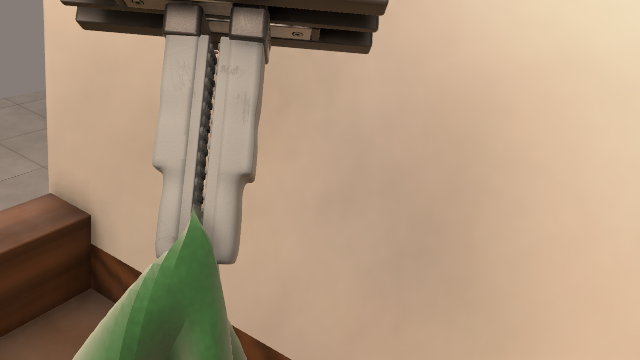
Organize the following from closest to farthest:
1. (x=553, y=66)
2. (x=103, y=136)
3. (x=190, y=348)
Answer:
(x=190, y=348) < (x=553, y=66) < (x=103, y=136)

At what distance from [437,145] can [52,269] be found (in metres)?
0.390

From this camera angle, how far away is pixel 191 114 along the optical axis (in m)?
0.192

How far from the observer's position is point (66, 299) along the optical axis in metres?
0.588

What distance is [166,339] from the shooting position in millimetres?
177

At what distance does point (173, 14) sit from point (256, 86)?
36mm

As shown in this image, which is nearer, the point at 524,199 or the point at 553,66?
the point at 553,66

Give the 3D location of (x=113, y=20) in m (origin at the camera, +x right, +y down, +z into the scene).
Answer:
(-0.077, -0.059, 0.219)

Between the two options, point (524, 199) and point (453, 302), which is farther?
point (453, 302)

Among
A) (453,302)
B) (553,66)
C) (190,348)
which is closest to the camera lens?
(190,348)

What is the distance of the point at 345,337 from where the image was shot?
0.457 m

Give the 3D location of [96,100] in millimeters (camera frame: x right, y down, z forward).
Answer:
(-197, -70, 522)

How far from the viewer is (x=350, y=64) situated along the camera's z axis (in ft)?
1.261

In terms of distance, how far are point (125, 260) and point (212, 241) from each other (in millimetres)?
418

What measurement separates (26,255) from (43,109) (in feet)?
8.206

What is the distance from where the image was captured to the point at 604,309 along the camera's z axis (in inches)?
13.68

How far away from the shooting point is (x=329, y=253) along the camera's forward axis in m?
0.440

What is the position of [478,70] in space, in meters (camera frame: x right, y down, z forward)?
(0.092, -0.064, 0.343)

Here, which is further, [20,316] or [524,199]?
[20,316]

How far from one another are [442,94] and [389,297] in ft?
0.501

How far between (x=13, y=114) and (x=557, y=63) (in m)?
2.794

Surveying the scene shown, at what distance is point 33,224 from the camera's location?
1.785 feet

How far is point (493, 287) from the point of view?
0.380 metres
